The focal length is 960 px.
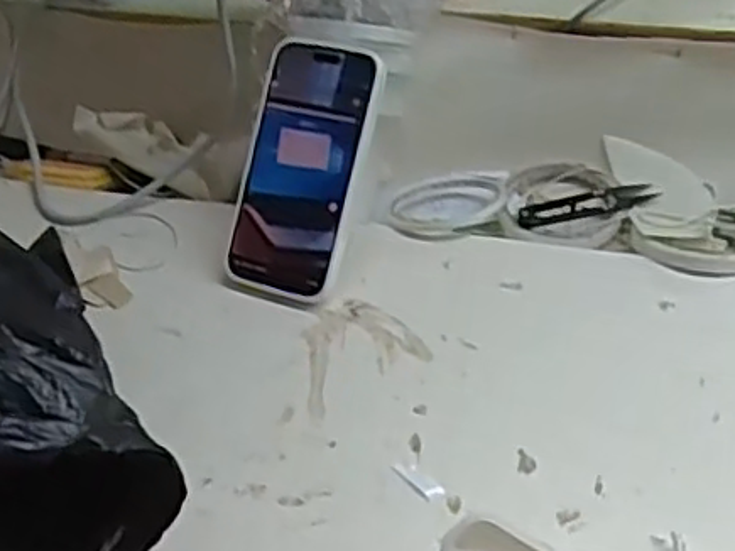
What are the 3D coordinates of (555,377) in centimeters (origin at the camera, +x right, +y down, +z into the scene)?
(10.9, 6.0, 56.6)

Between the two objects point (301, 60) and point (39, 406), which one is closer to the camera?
point (39, 406)

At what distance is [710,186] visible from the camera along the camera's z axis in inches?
27.64

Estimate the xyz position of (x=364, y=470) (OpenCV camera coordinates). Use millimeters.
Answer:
(-2, 107, 526)

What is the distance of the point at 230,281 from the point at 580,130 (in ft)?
0.955

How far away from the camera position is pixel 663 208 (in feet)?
2.282

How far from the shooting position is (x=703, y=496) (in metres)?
0.500

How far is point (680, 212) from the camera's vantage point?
0.691 m

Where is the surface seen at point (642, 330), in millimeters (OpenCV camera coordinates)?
(166, 33, 588)

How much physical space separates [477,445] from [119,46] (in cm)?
51.1

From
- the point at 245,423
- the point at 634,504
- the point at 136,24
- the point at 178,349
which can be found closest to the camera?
the point at 634,504

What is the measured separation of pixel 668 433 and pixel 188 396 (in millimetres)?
277

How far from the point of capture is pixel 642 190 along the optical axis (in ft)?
2.331

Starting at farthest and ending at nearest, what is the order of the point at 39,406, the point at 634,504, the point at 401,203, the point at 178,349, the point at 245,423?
1. the point at 401,203
2. the point at 178,349
3. the point at 245,423
4. the point at 634,504
5. the point at 39,406

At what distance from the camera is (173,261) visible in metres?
0.684

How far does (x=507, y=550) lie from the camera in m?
0.407

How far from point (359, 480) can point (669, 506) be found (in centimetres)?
16.0

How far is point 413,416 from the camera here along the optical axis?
1.815 ft

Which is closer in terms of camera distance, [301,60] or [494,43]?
[301,60]

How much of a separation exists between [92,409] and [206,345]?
0.199 metres

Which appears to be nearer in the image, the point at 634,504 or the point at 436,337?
the point at 634,504

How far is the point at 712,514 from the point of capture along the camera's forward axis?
0.491 m

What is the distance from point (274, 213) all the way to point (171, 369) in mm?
125
